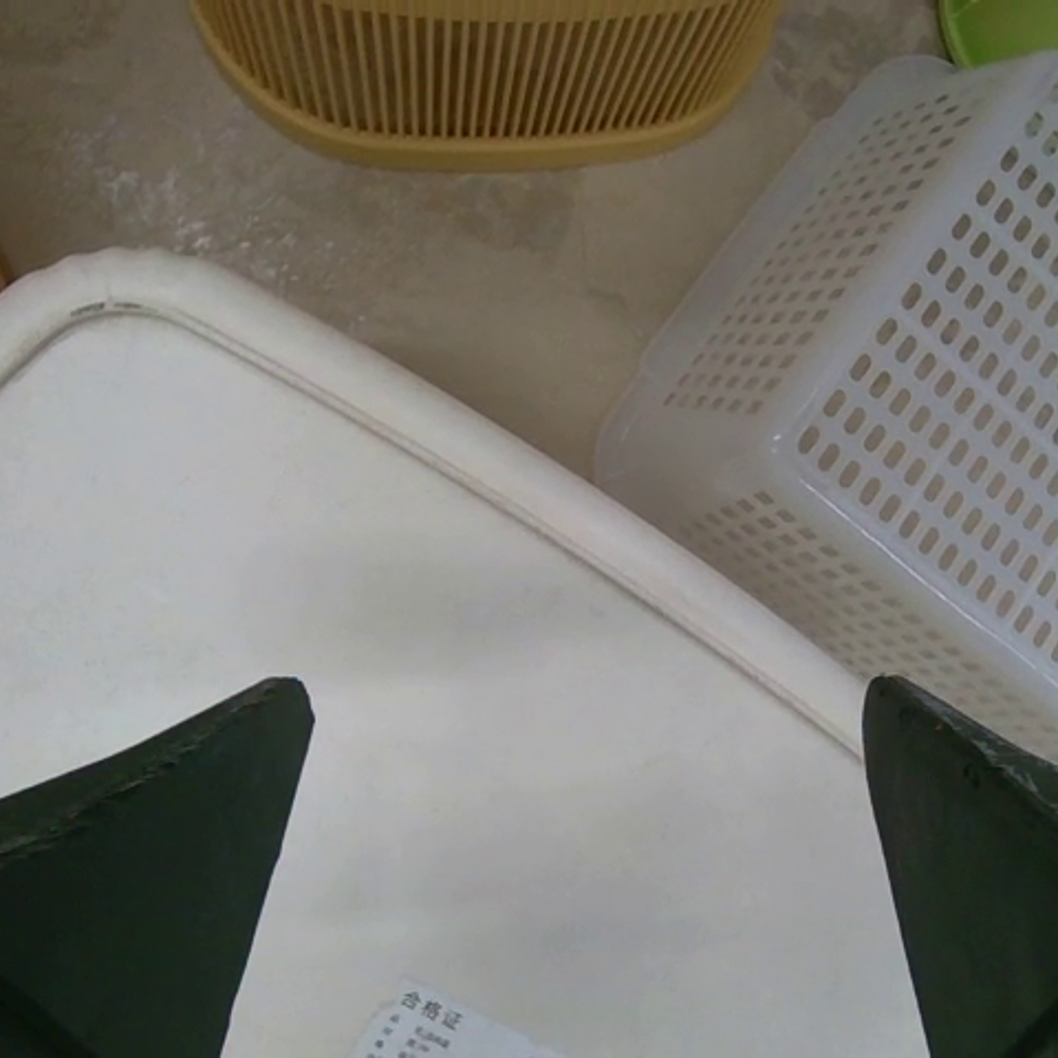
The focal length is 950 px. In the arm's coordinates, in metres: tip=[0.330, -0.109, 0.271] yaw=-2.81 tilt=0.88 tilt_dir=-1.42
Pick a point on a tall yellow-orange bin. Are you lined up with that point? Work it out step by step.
Tall yellow-orange bin: at (406, 82)
Going straight down, the gripper lands at: (541, 650)
Error right in the image ~ -0.034 m
Error up in the image ~ 0.186 m
Image right, in the arm's axes = (cos(yaw), sin(yaw)) = (cos(-2.81), sin(-2.81)) = (-0.946, -0.326)
Image up, in the arm's axes = (-sin(yaw), cos(yaw)) = (0.326, -0.946)
Move = error right * image right + error up * image up = -0.034 * (-0.946, -0.326) + 0.186 * (0.326, -0.946) = (0.093, -0.165) m
Goal = tip + move = (0.330, -0.109) + (0.093, -0.165) = (0.423, -0.274) m
Length of the move = sqrt(0.093**2 + (-0.165)**2) = 0.189 m
Lined up (within 0.02 m)? 0.189 >= 0.02, so no
